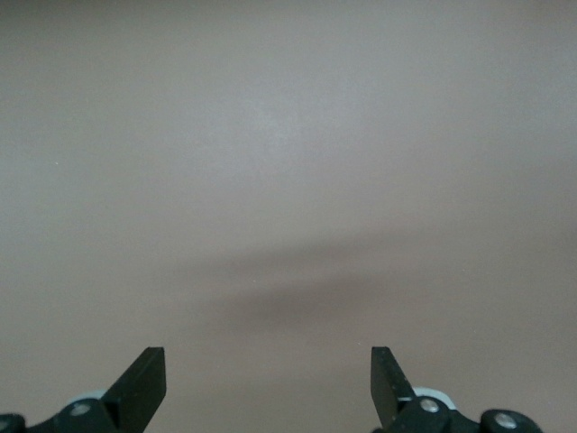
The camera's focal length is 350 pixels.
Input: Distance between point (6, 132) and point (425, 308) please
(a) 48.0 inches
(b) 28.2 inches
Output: b
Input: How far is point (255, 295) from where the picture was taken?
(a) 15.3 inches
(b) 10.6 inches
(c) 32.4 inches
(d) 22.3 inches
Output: d
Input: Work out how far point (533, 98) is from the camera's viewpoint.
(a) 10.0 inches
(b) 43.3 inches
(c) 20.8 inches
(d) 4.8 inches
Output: c
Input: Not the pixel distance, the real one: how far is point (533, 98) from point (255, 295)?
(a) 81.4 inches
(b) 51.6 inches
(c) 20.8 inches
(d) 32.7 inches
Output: c
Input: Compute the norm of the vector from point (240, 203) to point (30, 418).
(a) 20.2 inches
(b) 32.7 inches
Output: a
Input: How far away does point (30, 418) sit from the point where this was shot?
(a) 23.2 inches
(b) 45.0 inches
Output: a
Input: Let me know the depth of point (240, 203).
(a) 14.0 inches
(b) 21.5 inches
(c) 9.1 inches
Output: b
